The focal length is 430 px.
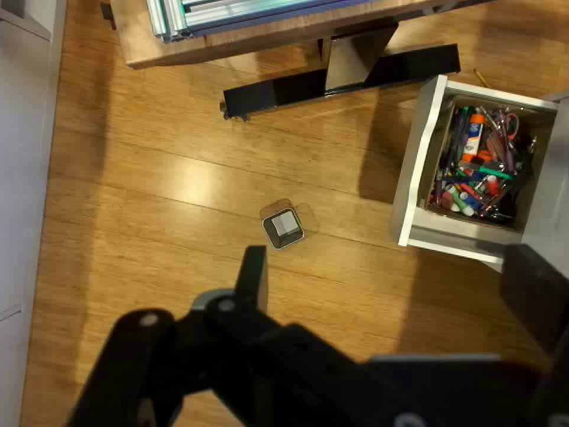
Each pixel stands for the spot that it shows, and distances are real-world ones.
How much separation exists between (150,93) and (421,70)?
779 millimetres

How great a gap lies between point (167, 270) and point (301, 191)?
0.49m

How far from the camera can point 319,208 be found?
4.257 ft

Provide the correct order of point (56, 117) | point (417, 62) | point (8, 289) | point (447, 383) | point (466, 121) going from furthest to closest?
point (56, 117), point (8, 289), point (417, 62), point (466, 121), point (447, 383)

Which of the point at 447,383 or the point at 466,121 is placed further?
the point at 466,121

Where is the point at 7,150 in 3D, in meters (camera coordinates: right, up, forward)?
(-0.709, 0.162, 1.145)

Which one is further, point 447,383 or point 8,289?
point 8,289

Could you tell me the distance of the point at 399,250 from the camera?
4.236 ft

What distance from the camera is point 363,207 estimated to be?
50.65 inches

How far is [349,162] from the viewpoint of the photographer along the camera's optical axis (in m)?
1.28

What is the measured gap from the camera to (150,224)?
1354 mm

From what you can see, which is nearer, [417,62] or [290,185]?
[417,62]

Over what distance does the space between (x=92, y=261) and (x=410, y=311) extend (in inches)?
39.20

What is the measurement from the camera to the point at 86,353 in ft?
4.66

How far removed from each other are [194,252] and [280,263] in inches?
10.61

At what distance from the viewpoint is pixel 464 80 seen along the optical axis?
1.23 metres

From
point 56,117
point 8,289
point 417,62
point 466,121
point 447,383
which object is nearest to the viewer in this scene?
point 447,383

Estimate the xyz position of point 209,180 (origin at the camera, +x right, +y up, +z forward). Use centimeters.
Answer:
(-22.5, 9.9, 132.2)

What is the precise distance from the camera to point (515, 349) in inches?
51.36

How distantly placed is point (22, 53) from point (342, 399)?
1.35 metres

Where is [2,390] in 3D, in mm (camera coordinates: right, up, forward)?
(-800, -503, 1264)

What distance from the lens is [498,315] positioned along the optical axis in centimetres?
129.6

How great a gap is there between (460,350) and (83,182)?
1263 millimetres
